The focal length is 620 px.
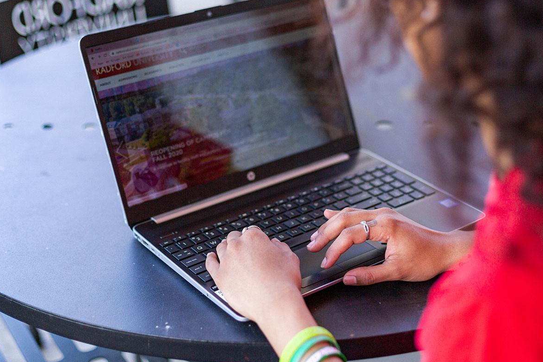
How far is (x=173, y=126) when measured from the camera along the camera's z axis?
3.25 ft

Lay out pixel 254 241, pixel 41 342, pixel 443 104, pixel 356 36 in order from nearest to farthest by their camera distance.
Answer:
1. pixel 443 104
2. pixel 356 36
3. pixel 254 241
4. pixel 41 342

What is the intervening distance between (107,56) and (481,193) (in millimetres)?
641

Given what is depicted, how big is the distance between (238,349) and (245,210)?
0.29 m

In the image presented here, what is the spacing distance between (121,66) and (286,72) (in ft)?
0.96

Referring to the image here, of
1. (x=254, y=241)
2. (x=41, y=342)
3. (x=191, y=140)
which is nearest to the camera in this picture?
(x=254, y=241)

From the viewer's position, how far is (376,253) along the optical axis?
86cm

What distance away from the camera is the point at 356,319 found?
77cm

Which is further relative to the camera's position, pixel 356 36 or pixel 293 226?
pixel 293 226

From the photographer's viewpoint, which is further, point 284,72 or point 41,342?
point 41,342

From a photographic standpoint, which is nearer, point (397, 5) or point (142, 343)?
point (397, 5)

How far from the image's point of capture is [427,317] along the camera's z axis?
0.69m

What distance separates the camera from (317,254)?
86 cm

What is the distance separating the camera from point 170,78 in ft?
3.25

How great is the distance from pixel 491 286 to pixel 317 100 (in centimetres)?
61

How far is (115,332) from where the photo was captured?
0.77m

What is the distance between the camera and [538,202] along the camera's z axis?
0.54m

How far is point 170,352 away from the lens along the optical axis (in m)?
0.76

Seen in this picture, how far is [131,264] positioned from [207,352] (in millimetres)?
202

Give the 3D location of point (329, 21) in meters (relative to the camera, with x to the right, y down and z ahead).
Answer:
(0.10, -0.28, 1.08)

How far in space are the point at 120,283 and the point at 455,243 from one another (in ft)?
1.52

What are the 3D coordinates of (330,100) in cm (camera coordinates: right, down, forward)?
(11, -15, 112)

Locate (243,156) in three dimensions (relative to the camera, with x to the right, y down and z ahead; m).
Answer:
(-0.05, -0.04, 1.06)
